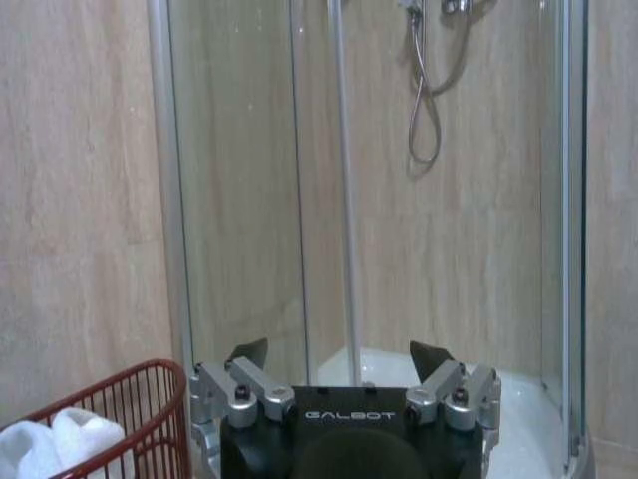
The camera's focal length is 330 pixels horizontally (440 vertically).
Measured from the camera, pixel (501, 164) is 1141 mm away.
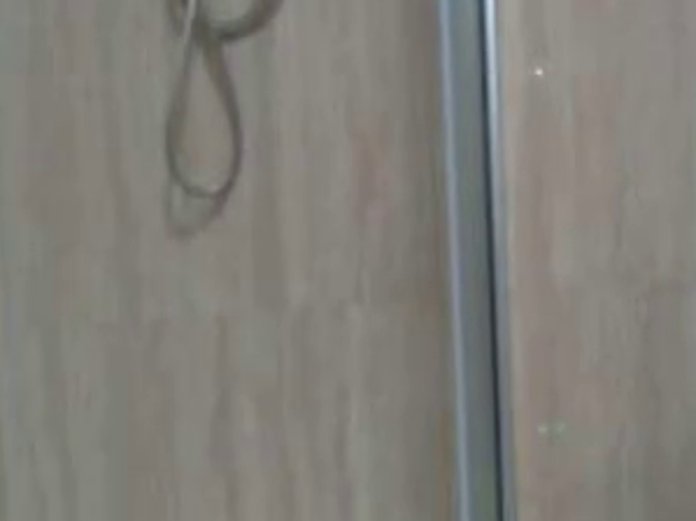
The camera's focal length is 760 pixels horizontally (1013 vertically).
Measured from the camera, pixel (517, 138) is 1176 mm away.
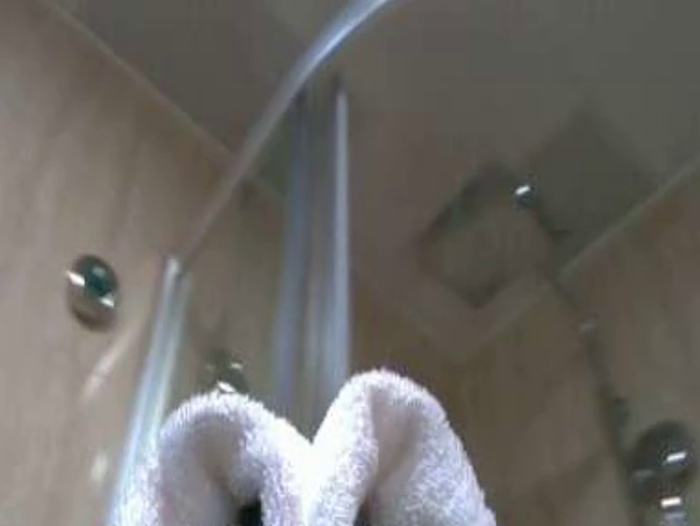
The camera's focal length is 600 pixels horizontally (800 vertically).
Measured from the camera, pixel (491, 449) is 1477 mm away.
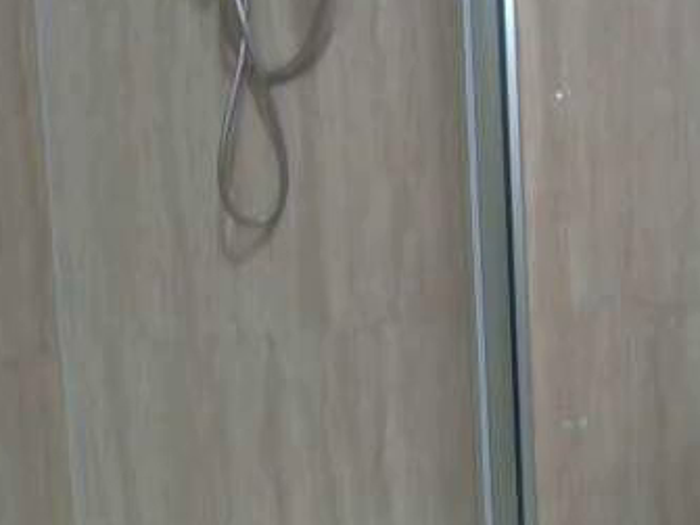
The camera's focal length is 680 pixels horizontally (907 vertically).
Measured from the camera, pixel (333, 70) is 1274 mm away.
